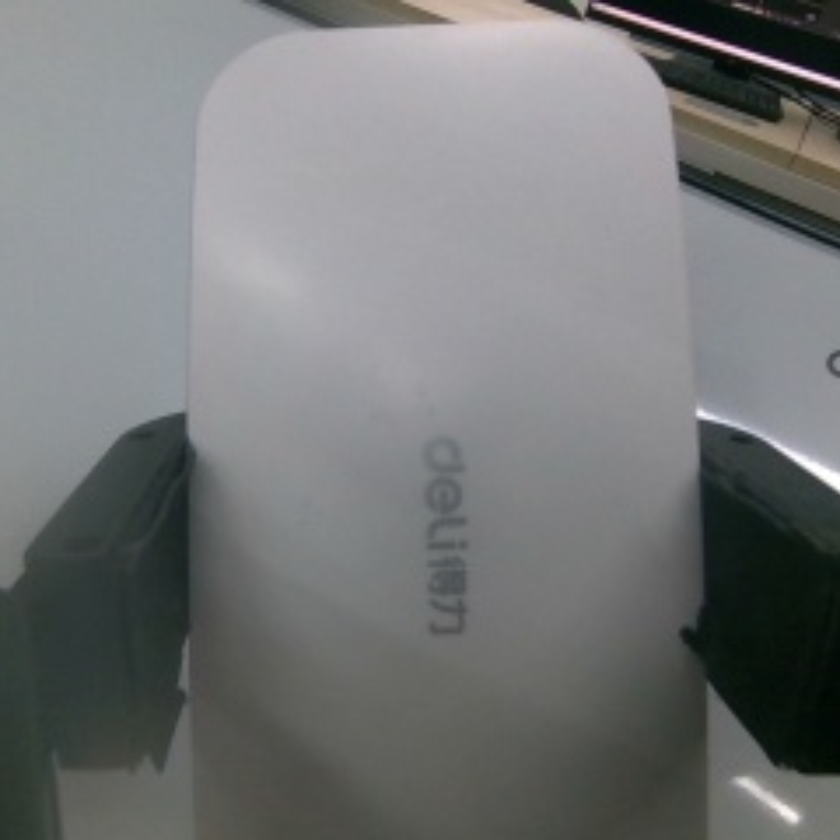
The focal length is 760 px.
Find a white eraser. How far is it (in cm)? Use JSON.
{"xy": [449, 677], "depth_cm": 8.4}
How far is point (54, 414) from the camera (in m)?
0.196
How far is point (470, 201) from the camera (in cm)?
8.9
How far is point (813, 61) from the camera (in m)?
1.271
